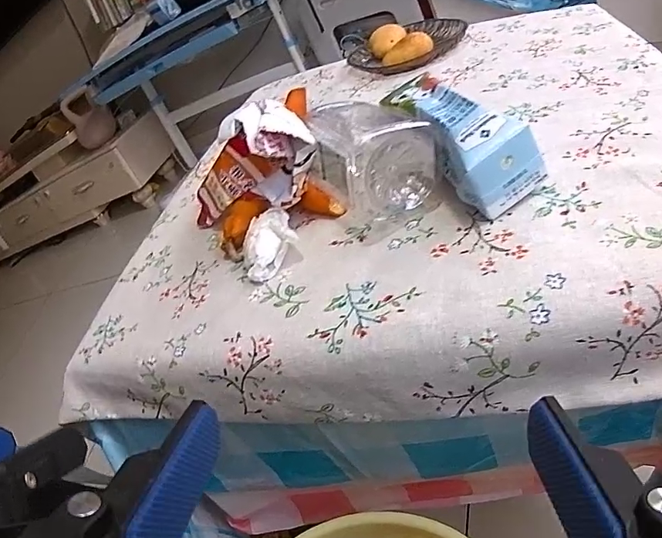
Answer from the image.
Question: What's the front-to-back distance from the light blue carton at [490, 153] to the surface at [213, 531], relative to the camera? Round it.
Answer: 7 inches more distance.

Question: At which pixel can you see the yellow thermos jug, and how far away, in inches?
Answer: There isn't a yellow thermos jug in this view.

